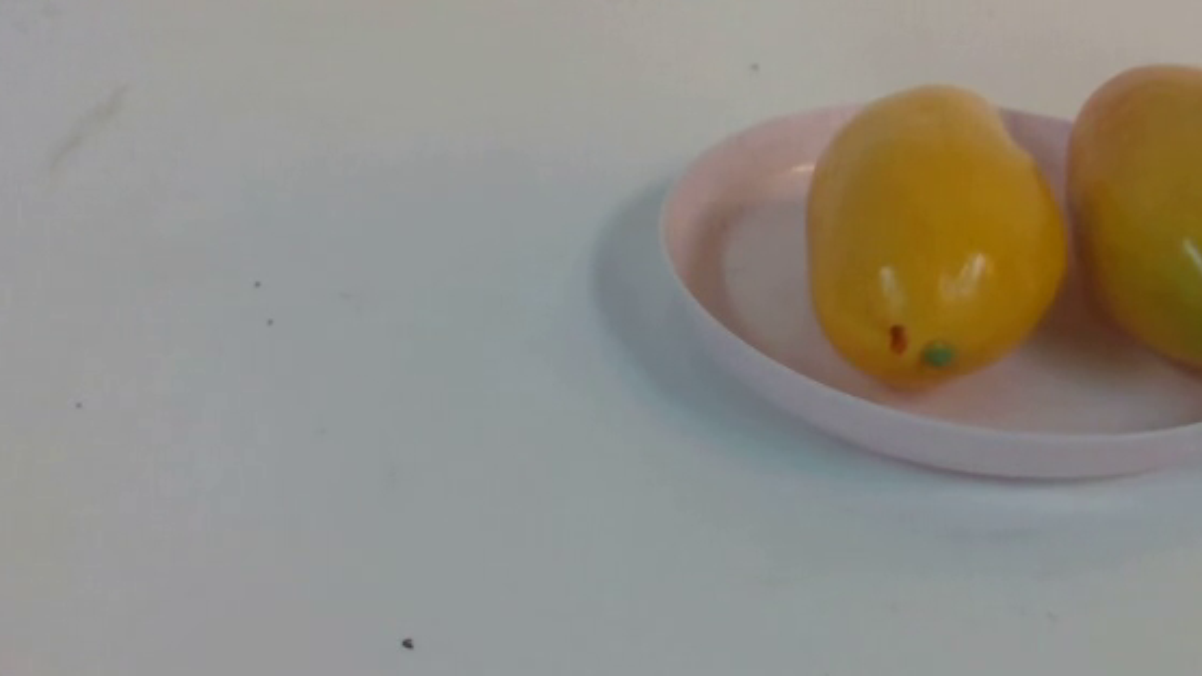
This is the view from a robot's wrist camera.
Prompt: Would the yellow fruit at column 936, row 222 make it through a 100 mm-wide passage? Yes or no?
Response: yes

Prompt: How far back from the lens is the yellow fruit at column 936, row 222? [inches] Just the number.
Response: 12.4

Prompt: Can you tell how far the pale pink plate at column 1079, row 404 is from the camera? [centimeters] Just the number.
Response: 34.8

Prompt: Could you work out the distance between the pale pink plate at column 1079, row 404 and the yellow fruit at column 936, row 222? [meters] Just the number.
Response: 0.070

